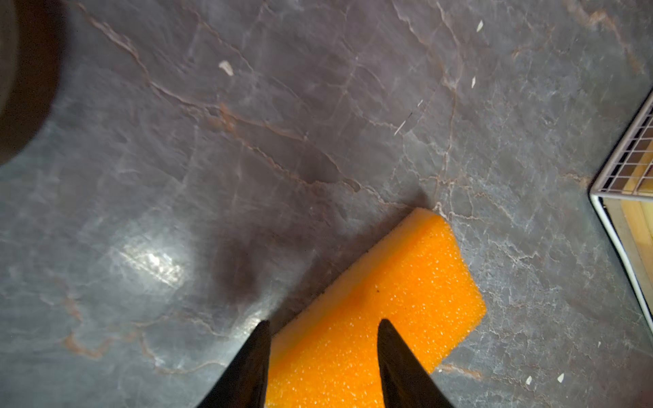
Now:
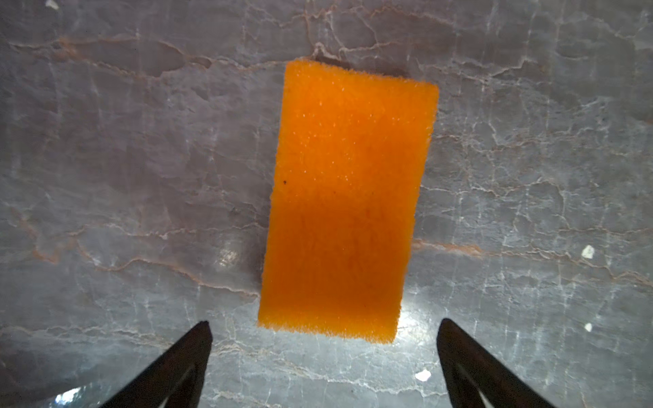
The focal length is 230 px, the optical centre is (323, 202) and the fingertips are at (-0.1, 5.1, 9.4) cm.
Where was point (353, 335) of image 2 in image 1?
out of view
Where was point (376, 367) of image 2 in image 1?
out of view
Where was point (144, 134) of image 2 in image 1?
[274, 233]
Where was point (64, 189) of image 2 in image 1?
[151, 270]
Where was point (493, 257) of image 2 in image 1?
[486, 380]
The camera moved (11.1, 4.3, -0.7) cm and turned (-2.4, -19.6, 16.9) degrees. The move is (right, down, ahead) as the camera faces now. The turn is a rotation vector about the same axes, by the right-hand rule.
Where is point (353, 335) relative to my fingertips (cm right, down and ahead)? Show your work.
Same point in image 1: out of view, so can't triangulate
Depth ≈ 11.0 cm
Right of the camera ≈ 1.4 cm
Down from the camera ≈ 5.9 cm
Offset = (right, down, depth) - fingertips = (1.4, 5.9, 11.0) - (-0.1, 5.1, 9.4) = (1.5, 0.8, 1.6) cm
Between the fingers? maybe
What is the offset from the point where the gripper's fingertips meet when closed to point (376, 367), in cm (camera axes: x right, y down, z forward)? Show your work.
Same point in image 1: out of view, so can't triangulate
Depth ≈ 13.7 cm
Right of the camera ≈ 3.1 cm
Down from the camera ≈ 9.2 cm
Offset = (right, down, depth) - fingertips = (3.1, 9.2, 13.7) - (-0.1, 5.1, 9.4) = (3.2, 4.1, 4.3) cm
Between the fingers? no
